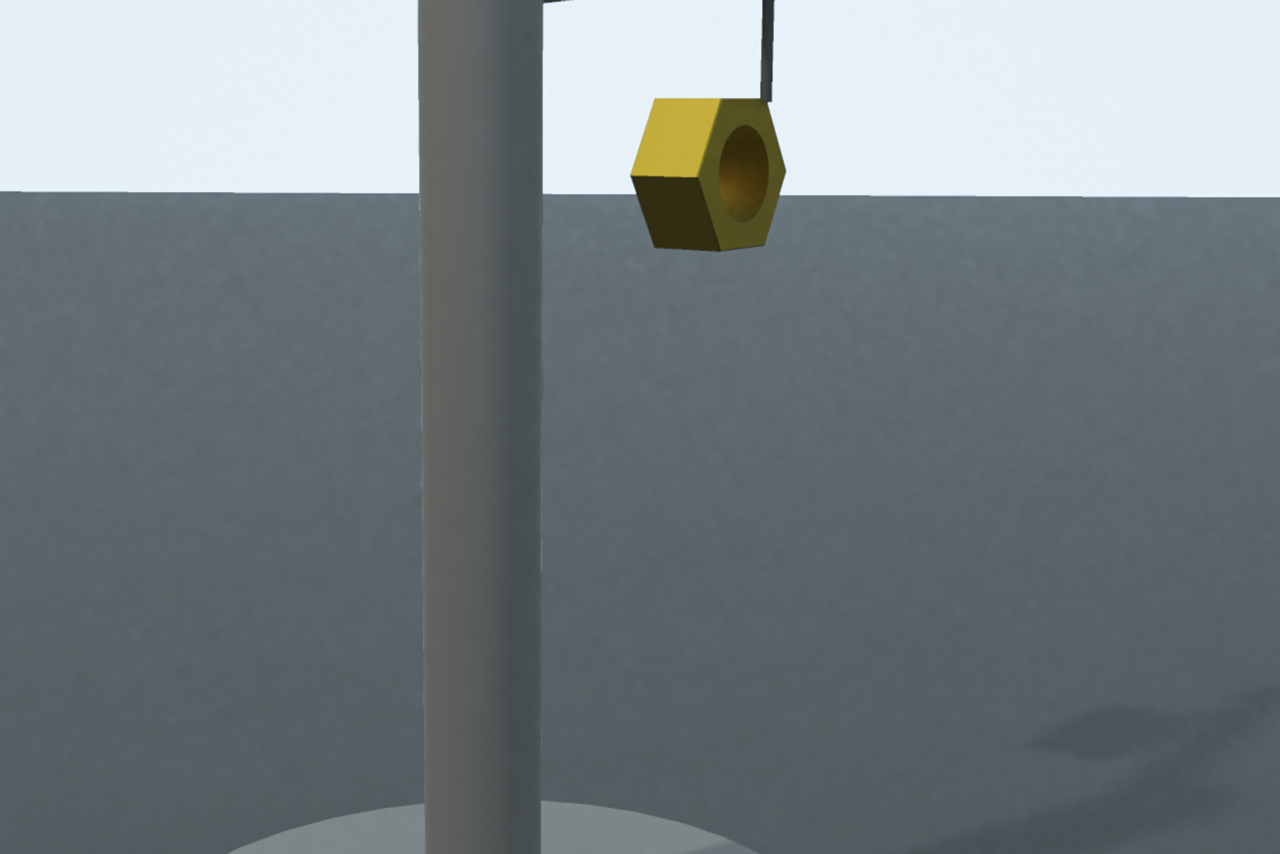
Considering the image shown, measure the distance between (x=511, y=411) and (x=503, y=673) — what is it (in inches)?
1.85

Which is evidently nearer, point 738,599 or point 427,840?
point 427,840

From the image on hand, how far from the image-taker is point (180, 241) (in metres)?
2.477

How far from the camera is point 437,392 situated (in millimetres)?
299

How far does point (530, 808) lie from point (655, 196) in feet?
0.428

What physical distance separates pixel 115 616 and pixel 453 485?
1.055 feet

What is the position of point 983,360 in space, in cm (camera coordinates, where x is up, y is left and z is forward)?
(4.9, -25.3, 127.5)

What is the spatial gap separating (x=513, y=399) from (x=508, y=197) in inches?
1.36

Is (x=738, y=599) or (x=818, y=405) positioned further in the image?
(x=818, y=405)

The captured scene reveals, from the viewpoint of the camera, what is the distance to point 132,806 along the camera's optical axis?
42.0cm

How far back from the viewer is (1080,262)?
89.96 inches

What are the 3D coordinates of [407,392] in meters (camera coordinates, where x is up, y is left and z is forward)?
(0.022, 0.146, 1.085)

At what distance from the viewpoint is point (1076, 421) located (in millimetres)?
1007

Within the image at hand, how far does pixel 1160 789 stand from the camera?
43.9 cm

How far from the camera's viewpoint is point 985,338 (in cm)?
141.4

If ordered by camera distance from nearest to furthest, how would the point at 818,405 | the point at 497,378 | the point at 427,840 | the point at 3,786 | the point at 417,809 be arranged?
the point at 497,378, the point at 427,840, the point at 417,809, the point at 3,786, the point at 818,405

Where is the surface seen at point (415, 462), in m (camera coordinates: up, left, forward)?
(-0.018, 0.111, 0.858)

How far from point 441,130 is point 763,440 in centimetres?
65.1

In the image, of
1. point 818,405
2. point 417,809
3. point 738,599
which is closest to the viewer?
point 417,809

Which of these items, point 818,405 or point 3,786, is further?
point 818,405

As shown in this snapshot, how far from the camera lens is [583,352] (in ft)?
4.239

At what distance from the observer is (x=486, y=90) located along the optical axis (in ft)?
0.945

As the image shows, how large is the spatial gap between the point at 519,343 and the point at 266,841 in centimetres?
13.6
